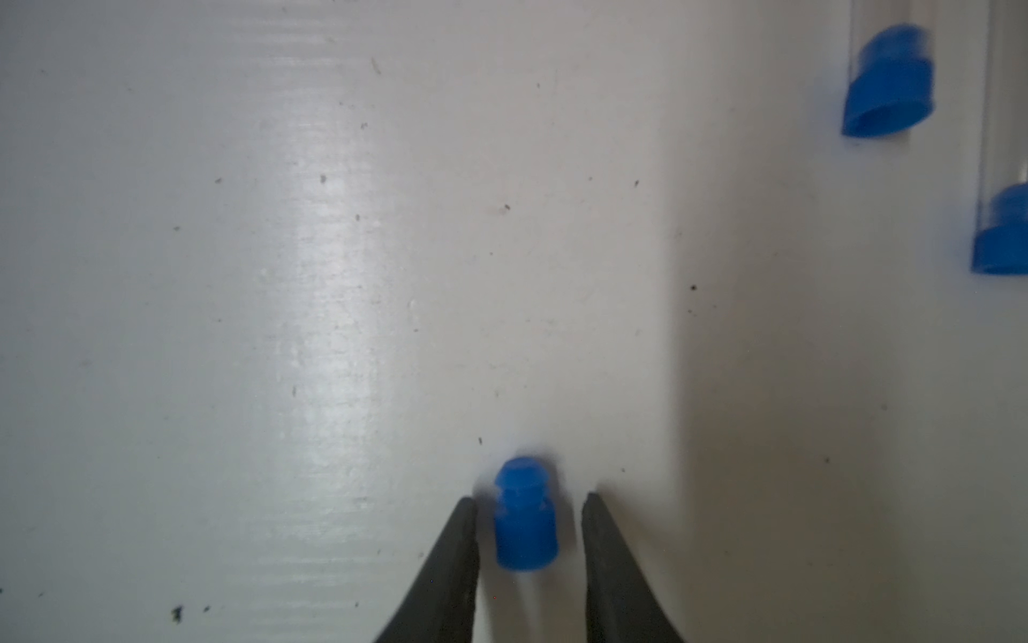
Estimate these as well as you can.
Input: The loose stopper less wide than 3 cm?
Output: Yes.
